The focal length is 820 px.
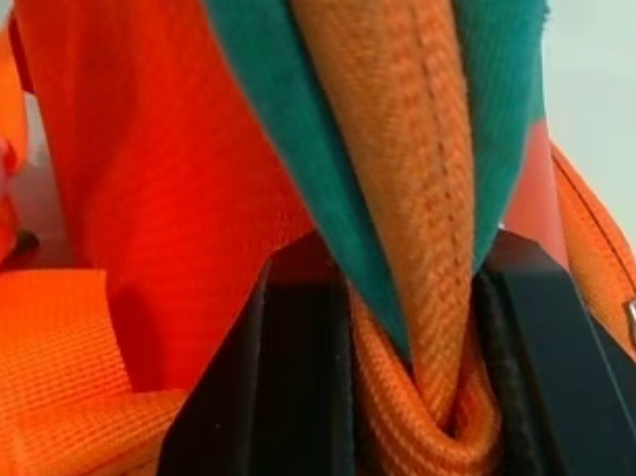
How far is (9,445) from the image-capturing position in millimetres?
121

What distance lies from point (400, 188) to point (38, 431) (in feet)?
0.271

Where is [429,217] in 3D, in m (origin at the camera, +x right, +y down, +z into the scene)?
(0.008, -0.002, 0.061)

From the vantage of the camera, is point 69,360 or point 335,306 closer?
point 335,306

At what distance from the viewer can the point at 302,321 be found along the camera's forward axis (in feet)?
0.216

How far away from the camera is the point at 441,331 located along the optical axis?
67 millimetres

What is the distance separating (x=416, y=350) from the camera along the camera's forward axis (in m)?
0.067

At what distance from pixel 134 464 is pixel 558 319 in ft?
0.226

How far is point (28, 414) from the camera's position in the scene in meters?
0.122

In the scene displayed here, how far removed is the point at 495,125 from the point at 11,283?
0.350 ft

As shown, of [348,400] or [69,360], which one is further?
[69,360]

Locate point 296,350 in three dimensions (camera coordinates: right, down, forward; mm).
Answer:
(-2, 9, 64)

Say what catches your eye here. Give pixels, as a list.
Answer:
- orange zipper band (404, 213)

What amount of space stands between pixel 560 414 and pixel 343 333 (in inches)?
0.68

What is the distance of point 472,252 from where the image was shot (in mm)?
66

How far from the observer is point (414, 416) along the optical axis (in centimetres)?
6.5

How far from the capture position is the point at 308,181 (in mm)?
63
